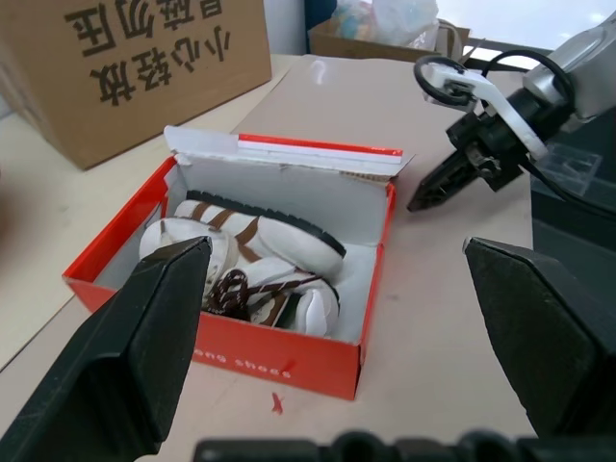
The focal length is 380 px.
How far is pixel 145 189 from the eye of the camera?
312 mm

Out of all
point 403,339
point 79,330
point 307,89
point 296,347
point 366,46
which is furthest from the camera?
point 366,46

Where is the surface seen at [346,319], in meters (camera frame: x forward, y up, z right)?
(0.305, -0.070, 0.031)

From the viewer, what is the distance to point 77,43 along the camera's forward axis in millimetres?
415

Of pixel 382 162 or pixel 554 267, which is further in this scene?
pixel 382 162

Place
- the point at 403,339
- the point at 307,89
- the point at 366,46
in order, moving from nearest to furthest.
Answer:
the point at 403,339 < the point at 307,89 < the point at 366,46

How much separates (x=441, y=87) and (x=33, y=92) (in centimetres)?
42.3

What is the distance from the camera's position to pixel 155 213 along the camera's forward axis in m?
0.33

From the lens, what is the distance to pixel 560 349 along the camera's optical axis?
65mm

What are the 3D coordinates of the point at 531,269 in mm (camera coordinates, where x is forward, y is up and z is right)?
(75, -8, 45)

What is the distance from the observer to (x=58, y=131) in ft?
1.45

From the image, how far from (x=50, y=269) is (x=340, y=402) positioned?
30.2cm

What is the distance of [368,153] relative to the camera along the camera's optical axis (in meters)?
0.32

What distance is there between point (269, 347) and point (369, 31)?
3.679ft

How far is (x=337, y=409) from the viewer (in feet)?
0.84

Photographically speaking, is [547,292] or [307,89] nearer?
[547,292]

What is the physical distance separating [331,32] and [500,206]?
39.35 inches

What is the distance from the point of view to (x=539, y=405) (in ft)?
0.23

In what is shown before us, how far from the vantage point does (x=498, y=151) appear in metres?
0.31

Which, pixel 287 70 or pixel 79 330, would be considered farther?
pixel 287 70

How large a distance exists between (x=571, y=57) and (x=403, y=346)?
10.02 inches

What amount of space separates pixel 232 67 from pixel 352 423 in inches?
20.23

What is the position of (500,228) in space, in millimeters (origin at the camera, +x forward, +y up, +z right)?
(361, 3, 184)
